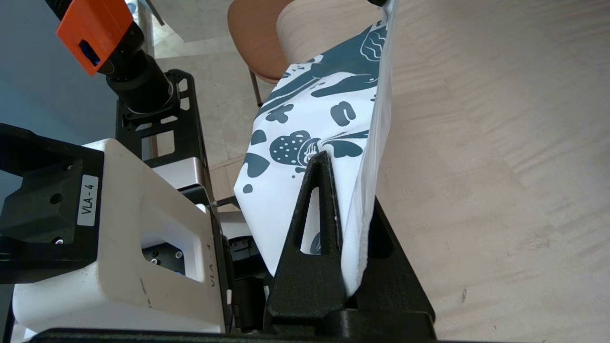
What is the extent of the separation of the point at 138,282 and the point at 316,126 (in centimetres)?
20.5

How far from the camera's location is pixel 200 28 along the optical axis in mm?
1712

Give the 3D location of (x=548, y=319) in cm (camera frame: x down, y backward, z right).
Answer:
(10.4, -21.2, 16.9)

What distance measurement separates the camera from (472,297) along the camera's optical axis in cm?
22.5

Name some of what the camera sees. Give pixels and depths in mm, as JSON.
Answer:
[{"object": "bag", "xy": [295, 115], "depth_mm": 146}]

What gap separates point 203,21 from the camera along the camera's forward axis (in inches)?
68.57

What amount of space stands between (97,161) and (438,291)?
0.28 meters

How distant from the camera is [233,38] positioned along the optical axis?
0.89 meters

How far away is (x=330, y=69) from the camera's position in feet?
0.55

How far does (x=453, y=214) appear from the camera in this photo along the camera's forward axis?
10.03 inches

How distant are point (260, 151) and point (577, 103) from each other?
31.4cm

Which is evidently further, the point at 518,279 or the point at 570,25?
the point at 570,25

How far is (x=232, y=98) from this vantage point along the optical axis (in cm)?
142.8

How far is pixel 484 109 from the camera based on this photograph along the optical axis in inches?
11.59

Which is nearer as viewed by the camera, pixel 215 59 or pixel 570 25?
pixel 570 25

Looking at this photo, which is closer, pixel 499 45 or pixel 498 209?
pixel 498 209

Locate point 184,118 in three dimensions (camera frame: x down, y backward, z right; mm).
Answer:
(-97, -563, -223)
